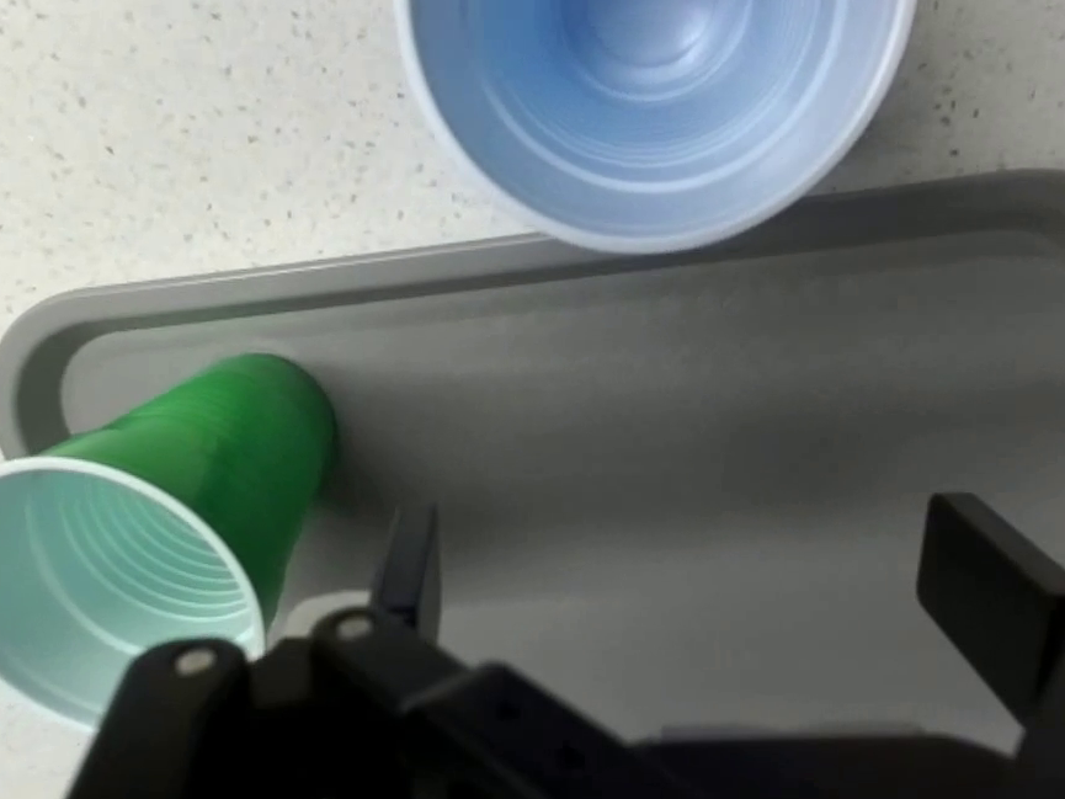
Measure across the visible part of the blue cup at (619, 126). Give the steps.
Physical span ≈ 8.1 cm
Edge pixels: (432, 126), (864, 126)
Apparent span = 864 − 432 = 432 px
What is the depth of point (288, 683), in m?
0.114
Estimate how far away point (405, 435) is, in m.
0.339
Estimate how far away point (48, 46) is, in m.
0.294
